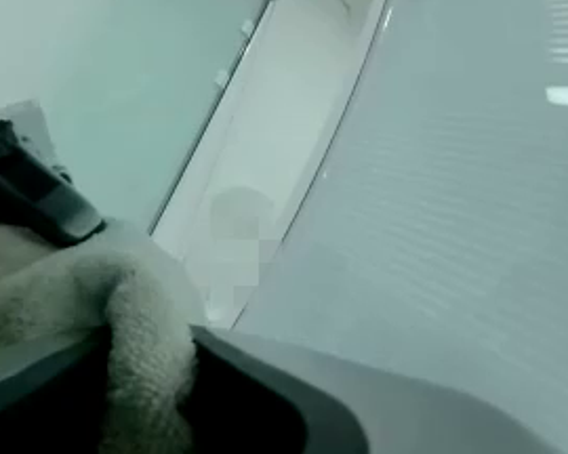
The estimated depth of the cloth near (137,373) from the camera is 8.1 cm.
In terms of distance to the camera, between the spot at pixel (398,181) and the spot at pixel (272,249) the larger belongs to the spot at pixel (272,249).
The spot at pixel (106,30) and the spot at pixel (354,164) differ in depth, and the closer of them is the spot at pixel (354,164).
